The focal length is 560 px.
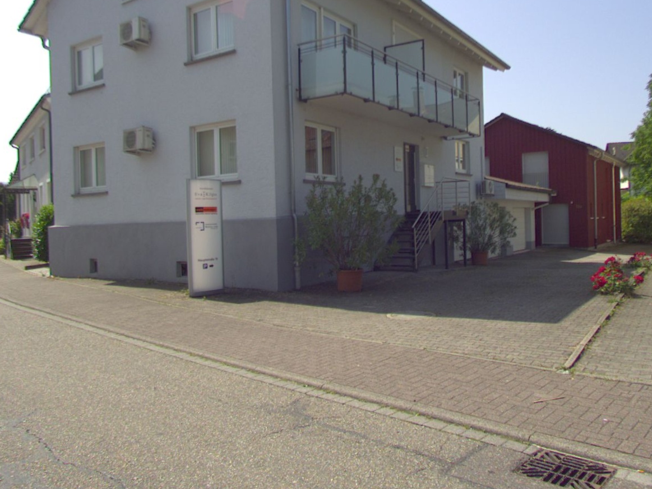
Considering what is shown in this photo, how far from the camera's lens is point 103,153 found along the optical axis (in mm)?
15493

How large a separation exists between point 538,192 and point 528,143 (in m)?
5.34

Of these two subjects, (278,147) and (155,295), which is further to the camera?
(155,295)

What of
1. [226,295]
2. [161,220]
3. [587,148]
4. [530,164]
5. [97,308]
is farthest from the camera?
[530,164]

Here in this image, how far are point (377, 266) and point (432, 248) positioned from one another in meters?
7.51

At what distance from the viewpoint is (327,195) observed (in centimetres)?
1075

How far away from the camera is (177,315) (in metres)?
9.82

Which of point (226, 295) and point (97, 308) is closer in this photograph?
point (97, 308)

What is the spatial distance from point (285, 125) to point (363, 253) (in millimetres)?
3151

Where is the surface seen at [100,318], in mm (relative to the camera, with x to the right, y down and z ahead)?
(-3868, 1221, 9810)

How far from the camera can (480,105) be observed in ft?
71.8

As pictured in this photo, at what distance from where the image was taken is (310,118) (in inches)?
494

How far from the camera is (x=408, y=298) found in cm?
1101

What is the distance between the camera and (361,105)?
1270cm

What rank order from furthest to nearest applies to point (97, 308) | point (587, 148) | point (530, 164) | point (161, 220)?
point (530, 164) → point (587, 148) → point (161, 220) → point (97, 308)

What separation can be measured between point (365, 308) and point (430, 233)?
597cm

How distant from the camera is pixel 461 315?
9007mm

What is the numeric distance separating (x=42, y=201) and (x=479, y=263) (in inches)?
713

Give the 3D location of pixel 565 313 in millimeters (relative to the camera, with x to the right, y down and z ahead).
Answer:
(3755, 1045, 8658)

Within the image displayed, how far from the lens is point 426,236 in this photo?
14.9 m

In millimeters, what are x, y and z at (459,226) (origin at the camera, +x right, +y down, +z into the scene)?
(4601, -582, 19030)

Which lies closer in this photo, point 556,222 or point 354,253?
point 354,253

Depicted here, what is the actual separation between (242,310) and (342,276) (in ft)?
6.99
